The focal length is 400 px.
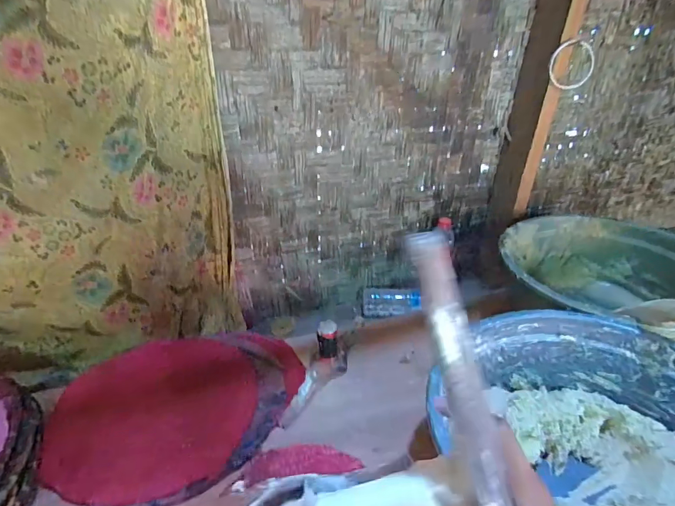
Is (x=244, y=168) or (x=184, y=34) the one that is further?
(x=244, y=168)

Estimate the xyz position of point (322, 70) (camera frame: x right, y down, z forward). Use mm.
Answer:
(-30, -368, 819)

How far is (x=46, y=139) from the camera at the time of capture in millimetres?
627

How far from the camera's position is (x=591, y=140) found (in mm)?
1116

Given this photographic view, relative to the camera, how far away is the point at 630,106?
110.7 centimetres

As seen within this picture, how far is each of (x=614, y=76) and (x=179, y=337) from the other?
1270 millimetres

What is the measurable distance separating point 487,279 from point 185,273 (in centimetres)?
84.1

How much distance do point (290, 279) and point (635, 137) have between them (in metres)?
1.090

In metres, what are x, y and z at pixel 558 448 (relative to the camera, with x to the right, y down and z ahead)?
(0.342, 0.304, 0.607)

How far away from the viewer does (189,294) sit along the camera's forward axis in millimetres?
864

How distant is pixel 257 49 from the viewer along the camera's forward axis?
2.514 feet

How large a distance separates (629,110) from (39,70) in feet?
4.432

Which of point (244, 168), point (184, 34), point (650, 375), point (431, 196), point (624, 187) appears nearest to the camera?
point (650, 375)

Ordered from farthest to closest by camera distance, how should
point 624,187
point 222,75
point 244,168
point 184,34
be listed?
point 624,187 → point 244,168 → point 222,75 → point 184,34

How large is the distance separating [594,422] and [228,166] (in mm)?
808

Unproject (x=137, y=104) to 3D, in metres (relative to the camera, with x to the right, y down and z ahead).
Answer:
(-0.330, -0.243, 0.671)

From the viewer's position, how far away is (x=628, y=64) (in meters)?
1.054

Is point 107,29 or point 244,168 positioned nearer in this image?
point 107,29

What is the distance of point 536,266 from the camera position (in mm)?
993

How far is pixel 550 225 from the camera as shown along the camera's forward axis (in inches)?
38.23

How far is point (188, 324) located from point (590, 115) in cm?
115.4

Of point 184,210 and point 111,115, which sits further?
point 184,210

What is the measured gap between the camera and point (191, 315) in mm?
881
